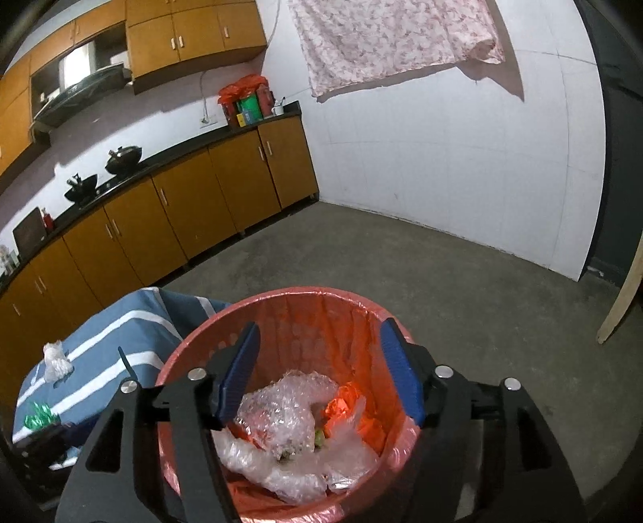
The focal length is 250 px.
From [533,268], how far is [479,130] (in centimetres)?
64.8

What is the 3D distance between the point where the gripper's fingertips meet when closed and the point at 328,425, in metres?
0.183

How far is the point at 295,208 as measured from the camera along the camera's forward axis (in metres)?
2.019

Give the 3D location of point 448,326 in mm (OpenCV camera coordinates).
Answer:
(432, 218, 742)

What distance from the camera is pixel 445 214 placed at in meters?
1.162

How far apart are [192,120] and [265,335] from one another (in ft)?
6.886

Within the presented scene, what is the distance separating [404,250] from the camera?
1188 millimetres

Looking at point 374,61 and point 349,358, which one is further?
point 374,61

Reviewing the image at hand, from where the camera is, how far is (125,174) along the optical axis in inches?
49.38

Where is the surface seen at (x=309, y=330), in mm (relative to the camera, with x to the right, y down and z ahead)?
(-17, 92, 327)

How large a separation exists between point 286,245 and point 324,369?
1.228 metres

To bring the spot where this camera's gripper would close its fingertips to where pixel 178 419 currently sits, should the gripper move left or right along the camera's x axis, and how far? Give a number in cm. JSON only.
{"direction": "left", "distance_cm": 4.2}

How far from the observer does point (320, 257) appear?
1324 millimetres

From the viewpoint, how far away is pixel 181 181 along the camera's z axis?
133.3 centimetres

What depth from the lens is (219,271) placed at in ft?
4.768

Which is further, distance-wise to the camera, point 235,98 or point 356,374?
point 235,98

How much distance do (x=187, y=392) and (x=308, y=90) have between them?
1.852 meters

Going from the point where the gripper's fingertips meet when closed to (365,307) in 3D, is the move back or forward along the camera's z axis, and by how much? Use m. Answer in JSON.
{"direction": "forward", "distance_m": 0.127}

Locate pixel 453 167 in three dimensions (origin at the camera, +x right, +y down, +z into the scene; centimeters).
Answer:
(61.9, -44.4, 98.3)

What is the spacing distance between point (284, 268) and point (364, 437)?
1130mm

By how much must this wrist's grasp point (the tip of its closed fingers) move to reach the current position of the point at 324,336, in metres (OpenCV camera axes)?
(0.003, 0.064, 0.195)

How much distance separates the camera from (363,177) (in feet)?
4.975

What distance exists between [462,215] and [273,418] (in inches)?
47.56

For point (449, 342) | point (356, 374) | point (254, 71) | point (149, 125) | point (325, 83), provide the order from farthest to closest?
point (254, 71)
point (149, 125)
point (325, 83)
point (449, 342)
point (356, 374)

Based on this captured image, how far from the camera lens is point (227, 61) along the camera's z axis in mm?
1486

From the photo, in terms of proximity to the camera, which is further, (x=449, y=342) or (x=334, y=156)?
(x=334, y=156)

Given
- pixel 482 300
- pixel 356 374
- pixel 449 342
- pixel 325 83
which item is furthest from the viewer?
pixel 325 83
